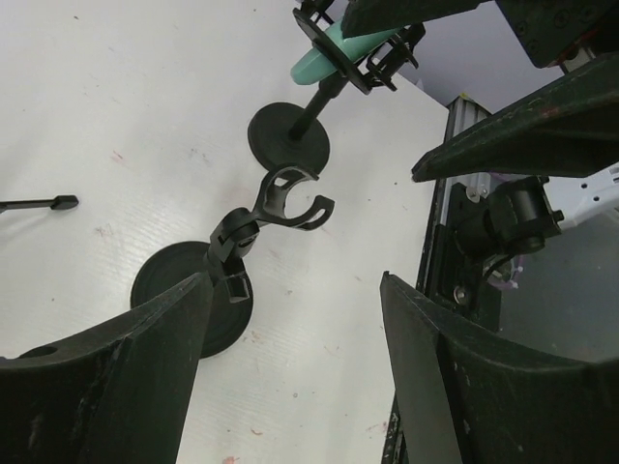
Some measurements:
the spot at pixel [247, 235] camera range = 21.9 cm.
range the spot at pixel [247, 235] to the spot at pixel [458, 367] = 16.2 cm.
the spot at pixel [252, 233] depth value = 22.0 cm.
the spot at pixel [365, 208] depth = 51.4 cm.
